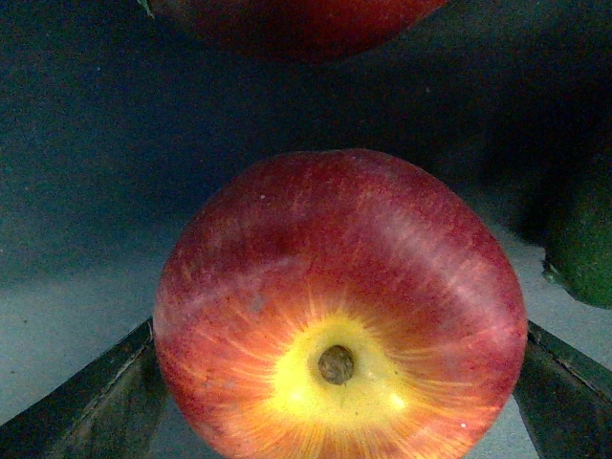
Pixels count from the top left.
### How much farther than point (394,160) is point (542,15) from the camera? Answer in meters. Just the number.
0.03

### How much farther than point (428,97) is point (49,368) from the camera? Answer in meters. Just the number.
0.03

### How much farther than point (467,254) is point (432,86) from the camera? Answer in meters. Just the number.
0.05

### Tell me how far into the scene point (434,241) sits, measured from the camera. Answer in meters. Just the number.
0.06

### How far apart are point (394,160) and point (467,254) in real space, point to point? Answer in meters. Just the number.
0.02

